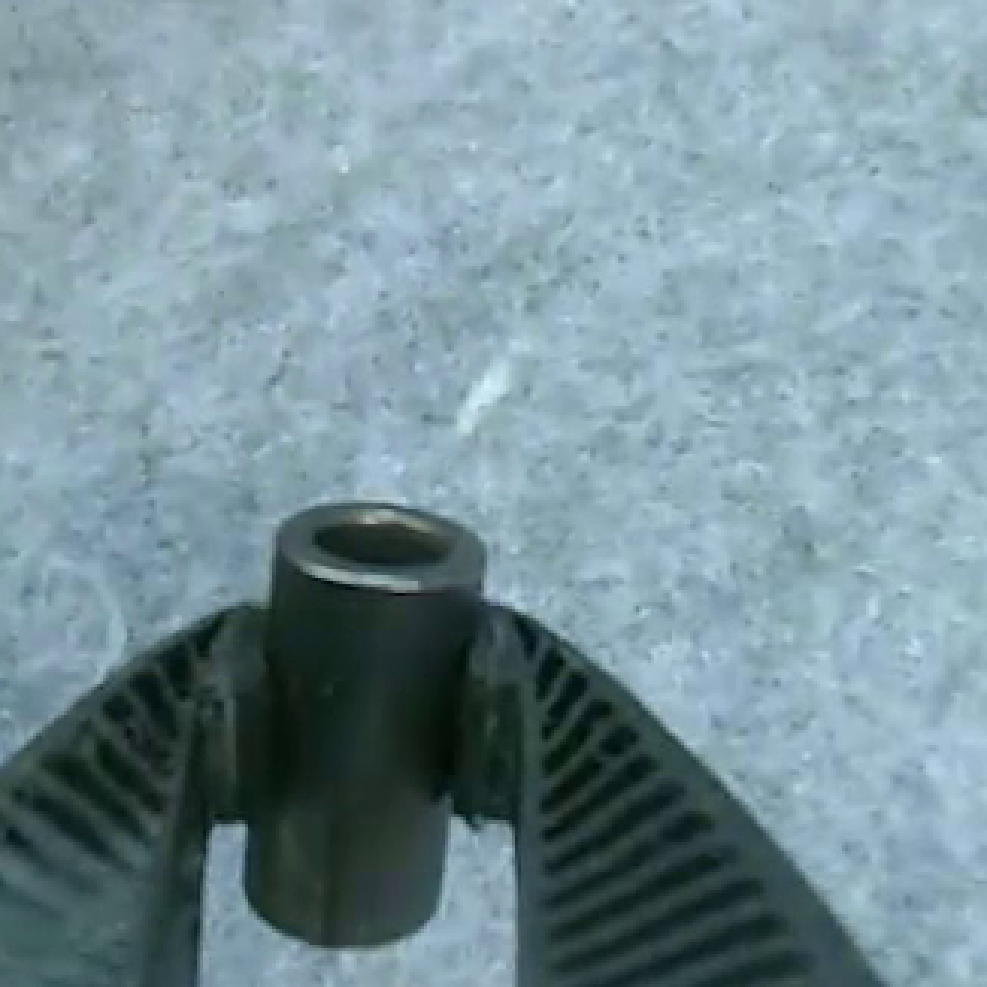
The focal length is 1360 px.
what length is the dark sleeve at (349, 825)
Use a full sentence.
The physical length of the dark sleeve at (349, 825) comes to roughly 39mm.
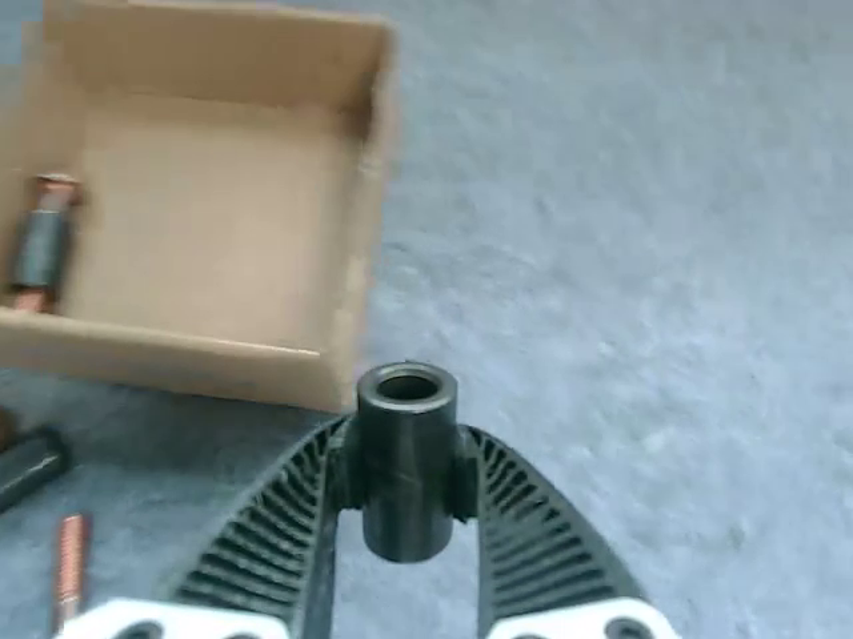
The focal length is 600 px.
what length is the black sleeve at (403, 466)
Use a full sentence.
The physical length of the black sleeve at (403, 466) comes to roughly 41mm.
